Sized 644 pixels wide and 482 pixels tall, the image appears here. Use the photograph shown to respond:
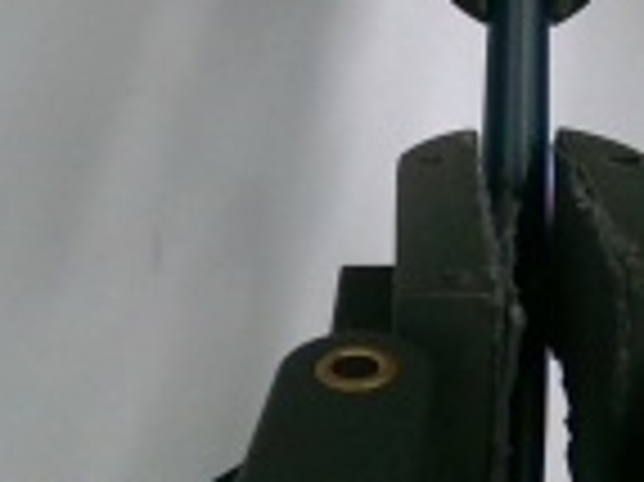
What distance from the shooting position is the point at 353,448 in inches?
2.47

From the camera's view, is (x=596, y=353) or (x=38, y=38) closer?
(x=596, y=353)

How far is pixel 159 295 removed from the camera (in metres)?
0.203

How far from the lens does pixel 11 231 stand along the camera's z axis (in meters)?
0.208

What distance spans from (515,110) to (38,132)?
0.145 metres

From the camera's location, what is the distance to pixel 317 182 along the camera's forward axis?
205 millimetres

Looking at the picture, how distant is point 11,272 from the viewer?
0.206 meters

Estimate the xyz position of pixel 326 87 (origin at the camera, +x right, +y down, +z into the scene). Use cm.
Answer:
(0.2, -3.3, 21.0)

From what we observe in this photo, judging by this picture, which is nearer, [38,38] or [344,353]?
[344,353]

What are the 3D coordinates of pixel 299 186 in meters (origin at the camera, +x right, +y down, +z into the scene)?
(-0.004, -0.012, 0.205)

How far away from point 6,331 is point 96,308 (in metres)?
0.018

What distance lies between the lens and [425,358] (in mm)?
70

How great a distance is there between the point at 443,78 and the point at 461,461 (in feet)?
0.464

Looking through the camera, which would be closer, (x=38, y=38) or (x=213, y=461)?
(x=213, y=461)

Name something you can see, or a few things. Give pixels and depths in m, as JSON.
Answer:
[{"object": "blue pencil", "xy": [515, 51], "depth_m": 0.090}]

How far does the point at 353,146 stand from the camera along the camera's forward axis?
20.6 cm

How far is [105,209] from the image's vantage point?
208 millimetres
